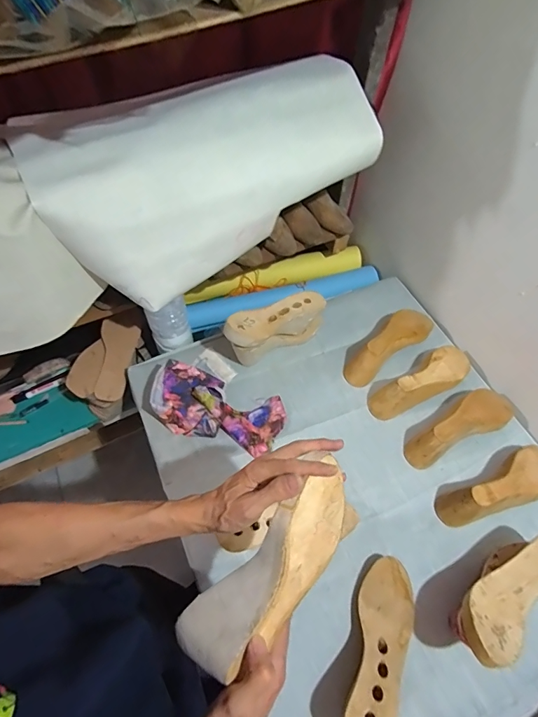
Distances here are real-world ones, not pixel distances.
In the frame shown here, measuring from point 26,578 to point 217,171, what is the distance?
0.604 meters

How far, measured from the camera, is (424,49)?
0.765 metres

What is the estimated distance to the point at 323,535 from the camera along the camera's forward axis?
0.424 m

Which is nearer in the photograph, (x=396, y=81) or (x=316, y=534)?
(x=316, y=534)

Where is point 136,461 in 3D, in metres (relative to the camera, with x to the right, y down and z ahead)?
(-0.495, 0.386, 1.508)

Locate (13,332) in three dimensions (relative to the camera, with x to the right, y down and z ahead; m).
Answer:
(-0.418, -0.043, 0.662)

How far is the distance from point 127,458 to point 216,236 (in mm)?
1064

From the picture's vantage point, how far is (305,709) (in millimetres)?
583

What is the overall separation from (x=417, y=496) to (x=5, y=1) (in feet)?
2.892

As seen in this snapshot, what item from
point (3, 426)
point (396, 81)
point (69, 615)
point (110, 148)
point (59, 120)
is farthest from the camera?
point (3, 426)

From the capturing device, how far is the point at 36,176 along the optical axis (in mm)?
596

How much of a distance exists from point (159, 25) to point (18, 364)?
0.825 metres

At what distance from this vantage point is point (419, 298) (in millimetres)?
1016

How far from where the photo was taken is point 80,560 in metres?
0.422

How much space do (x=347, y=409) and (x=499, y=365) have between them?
35.8 centimetres

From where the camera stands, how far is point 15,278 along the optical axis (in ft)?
2.011

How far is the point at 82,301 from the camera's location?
694 millimetres

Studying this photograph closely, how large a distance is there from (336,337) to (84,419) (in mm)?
625

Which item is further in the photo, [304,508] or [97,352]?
[97,352]

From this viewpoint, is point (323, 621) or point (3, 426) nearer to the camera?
point (323, 621)

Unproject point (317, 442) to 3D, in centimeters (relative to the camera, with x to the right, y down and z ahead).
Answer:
(5.6, 9.6, 46.5)

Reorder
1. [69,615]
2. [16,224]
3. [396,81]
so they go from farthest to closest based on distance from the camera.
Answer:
[396,81]
[16,224]
[69,615]

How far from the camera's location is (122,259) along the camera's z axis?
675 millimetres
